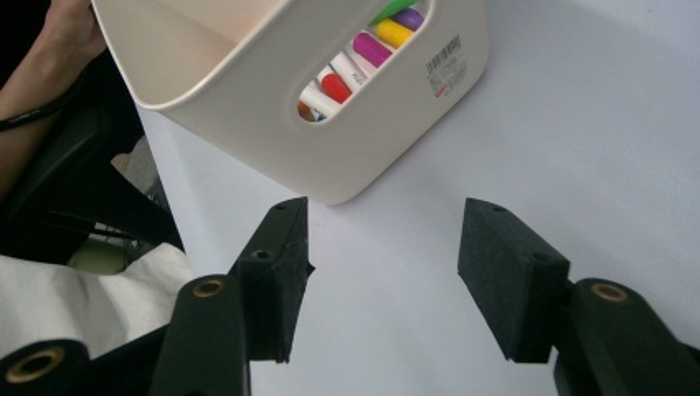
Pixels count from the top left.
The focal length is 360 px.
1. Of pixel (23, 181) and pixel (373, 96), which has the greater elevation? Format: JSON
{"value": "pixel (373, 96)"}
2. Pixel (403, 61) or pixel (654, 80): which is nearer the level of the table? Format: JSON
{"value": "pixel (654, 80)"}
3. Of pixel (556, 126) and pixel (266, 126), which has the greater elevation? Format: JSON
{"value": "pixel (266, 126)"}
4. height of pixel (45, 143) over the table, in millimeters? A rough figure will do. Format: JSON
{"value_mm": 42}
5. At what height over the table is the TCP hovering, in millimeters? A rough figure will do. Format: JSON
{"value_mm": 120}
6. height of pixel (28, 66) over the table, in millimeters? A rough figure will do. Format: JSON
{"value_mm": 94}
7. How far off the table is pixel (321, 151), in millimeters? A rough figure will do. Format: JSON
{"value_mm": 70}
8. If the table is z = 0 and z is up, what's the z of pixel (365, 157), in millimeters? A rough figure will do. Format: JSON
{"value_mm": 39}
